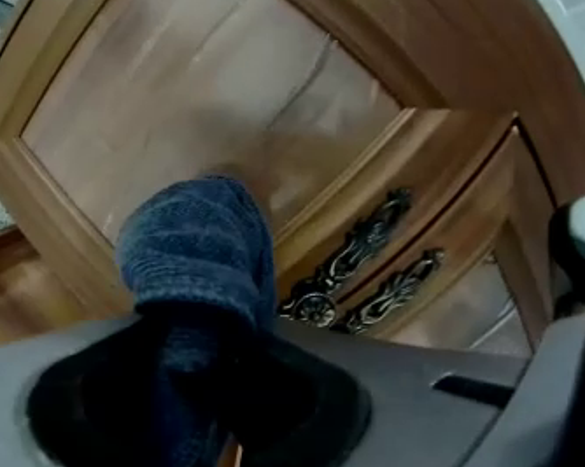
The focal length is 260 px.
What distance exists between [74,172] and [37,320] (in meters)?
0.340

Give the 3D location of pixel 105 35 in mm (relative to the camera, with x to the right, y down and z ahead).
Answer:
(-99, -114, 97)

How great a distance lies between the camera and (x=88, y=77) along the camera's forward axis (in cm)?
10.5

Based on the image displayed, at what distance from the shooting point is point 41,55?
8.7 cm

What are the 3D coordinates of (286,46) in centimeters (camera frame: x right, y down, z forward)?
(0.3, -9.3, 11.6)

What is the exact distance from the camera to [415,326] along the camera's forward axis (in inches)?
6.80

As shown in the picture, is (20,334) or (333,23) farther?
(20,334)

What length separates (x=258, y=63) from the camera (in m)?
0.118

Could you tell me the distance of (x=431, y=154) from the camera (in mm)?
136

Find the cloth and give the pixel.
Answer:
[195,254]

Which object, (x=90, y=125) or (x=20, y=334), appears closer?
(x=90, y=125)

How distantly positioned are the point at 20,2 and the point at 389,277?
294 mm

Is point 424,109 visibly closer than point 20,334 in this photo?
Yes

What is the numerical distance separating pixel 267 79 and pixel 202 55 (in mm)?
37

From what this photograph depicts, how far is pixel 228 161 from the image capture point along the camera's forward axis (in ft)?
0.440

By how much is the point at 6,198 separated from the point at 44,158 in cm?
4.9

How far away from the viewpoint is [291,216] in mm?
147

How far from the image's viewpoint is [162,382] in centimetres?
9.0

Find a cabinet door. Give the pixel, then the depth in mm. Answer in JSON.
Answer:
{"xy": [188, 67], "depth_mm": 113}
